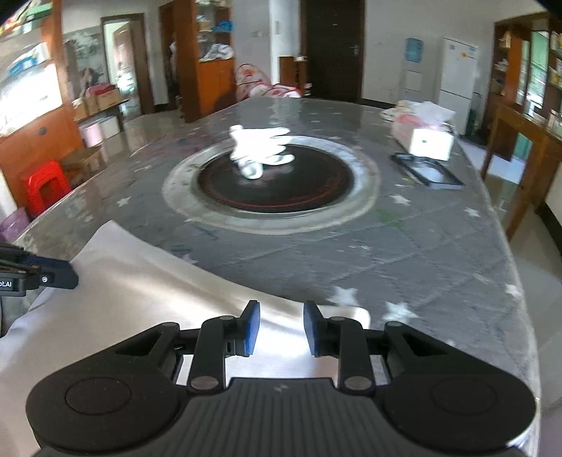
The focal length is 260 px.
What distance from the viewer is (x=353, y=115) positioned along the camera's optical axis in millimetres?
639

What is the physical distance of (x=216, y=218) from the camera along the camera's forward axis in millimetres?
287

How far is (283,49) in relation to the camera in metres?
3.099

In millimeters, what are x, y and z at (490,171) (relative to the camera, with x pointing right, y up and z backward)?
(2258, 771, -2057)

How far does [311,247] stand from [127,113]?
5063 millimetres

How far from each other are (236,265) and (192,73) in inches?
131.83

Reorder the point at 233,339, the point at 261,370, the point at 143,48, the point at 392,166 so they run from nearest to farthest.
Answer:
the point at 233,339, the point at 261,370, the point at 392,166, the point at 143,48

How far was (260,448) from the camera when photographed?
0.037 m

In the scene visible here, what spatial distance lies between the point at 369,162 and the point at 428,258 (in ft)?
0.723

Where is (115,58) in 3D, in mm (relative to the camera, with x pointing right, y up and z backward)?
(-3078, 3436, -3181)

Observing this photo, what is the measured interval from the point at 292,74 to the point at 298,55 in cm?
56.8

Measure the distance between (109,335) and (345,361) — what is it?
0.186 m

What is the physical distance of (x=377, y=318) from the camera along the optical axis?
184 mm

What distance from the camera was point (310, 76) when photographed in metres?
3.750

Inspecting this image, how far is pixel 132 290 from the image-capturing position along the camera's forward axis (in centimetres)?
19.7

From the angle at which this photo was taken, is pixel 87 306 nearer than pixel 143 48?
Yes

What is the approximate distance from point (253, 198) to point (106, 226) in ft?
0.604

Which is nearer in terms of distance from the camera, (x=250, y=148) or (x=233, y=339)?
(x=233, y=339)

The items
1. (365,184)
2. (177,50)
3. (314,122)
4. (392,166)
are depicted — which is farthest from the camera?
(177,50)

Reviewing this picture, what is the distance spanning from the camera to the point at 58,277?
16.9 cm

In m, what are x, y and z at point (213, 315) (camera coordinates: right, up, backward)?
(-0.050, -0.053, -0.183)

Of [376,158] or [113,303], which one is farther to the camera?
[376,158]

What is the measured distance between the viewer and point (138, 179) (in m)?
0.375
